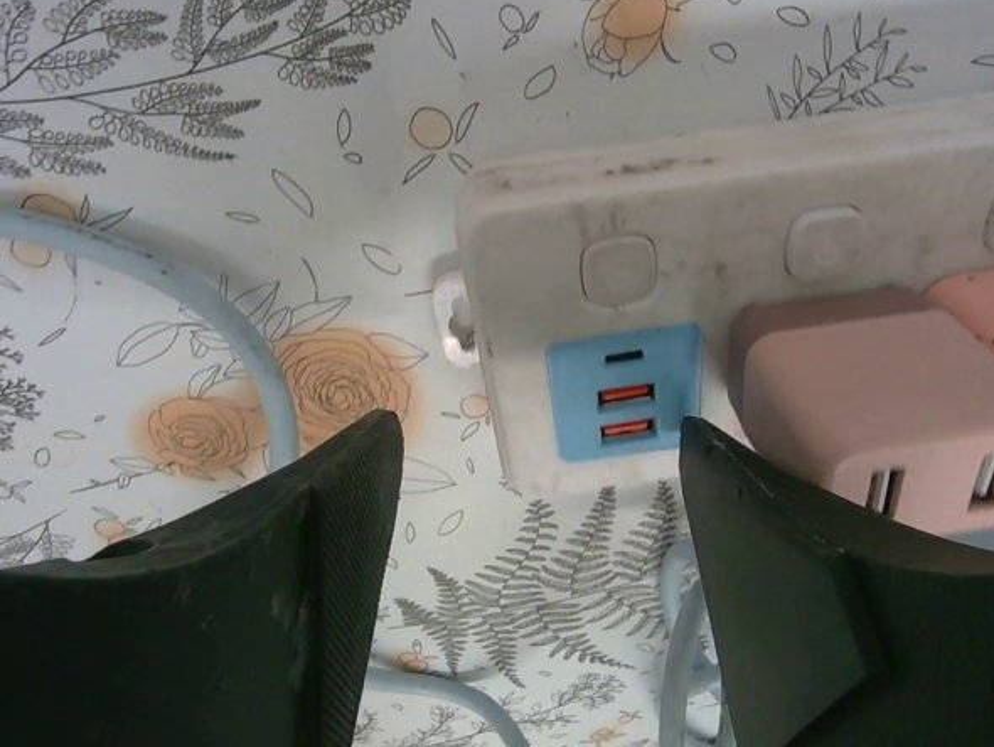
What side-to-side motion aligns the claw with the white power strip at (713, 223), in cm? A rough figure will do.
From here, 3cm right.
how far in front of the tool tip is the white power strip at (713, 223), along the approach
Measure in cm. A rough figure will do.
About 2cm.
